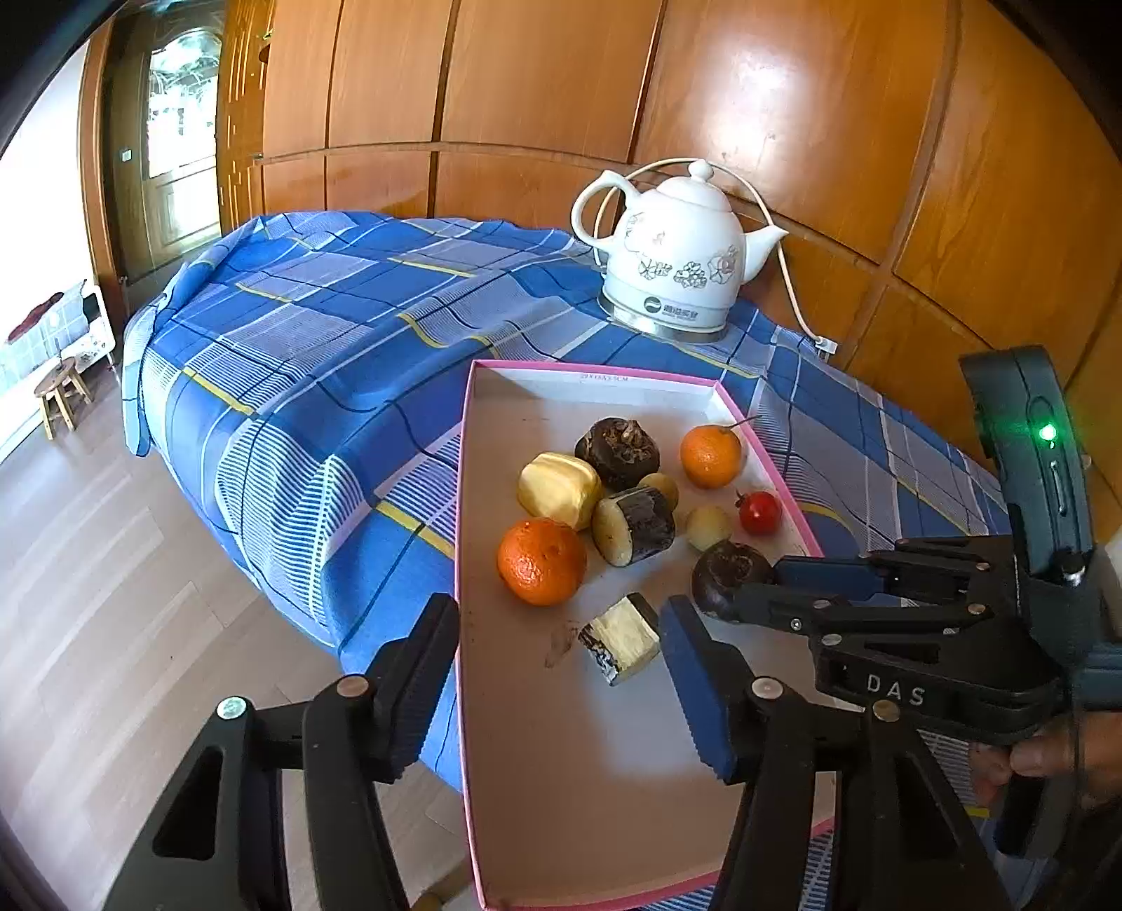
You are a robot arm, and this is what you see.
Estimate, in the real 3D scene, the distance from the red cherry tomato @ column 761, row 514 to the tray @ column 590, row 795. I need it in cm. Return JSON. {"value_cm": 17.8}
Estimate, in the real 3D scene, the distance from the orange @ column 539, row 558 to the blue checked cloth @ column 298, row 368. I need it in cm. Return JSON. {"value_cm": 27.3}
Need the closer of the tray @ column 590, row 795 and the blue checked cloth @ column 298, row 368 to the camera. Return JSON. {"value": "tray"}
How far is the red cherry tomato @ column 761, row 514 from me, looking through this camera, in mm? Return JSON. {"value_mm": 233}
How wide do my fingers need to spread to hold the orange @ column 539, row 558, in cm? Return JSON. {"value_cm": 3.8}
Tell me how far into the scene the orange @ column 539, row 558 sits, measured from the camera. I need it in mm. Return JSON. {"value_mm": 174}
